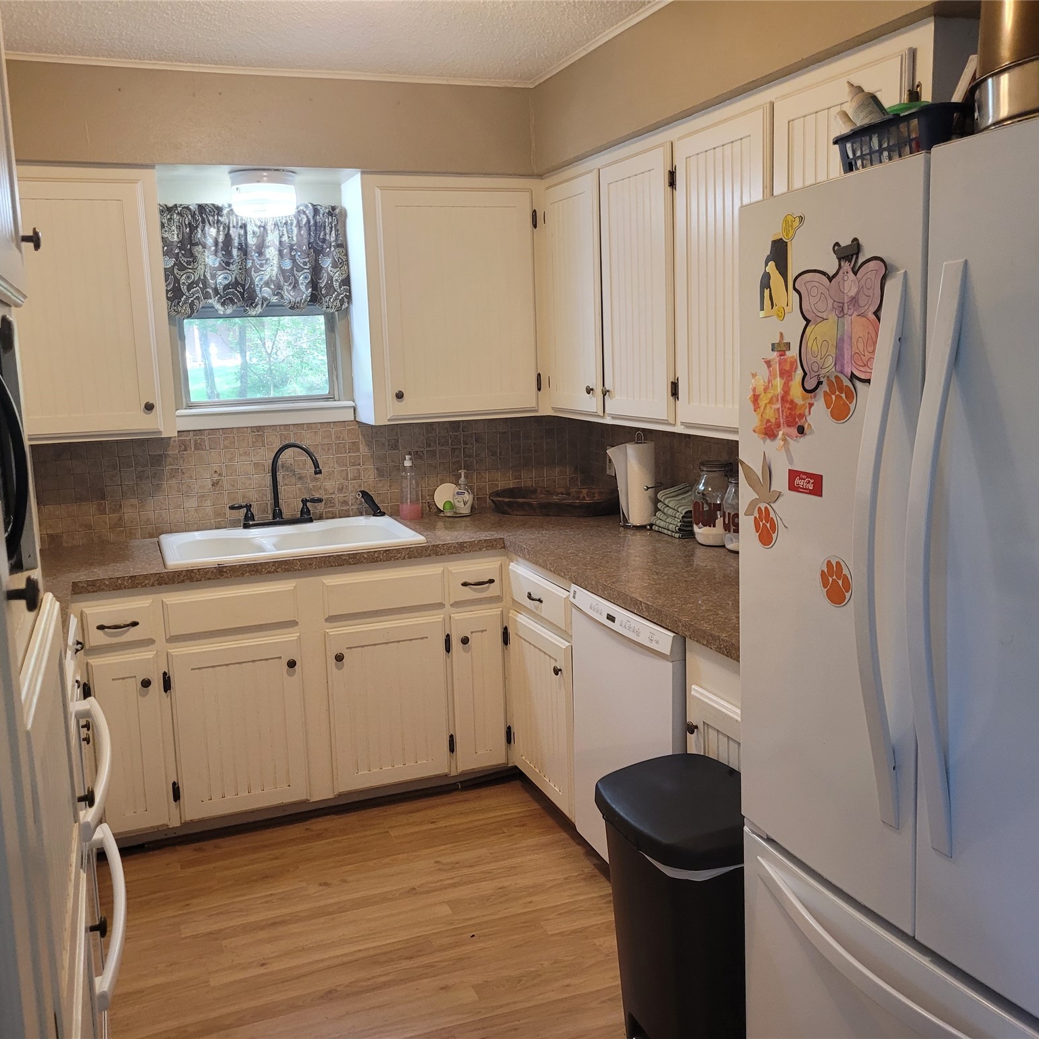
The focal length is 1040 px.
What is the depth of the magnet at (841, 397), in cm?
157.5
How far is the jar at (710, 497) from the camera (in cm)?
331.7
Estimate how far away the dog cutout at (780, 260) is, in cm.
167.5
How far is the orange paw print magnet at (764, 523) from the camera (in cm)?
177.3
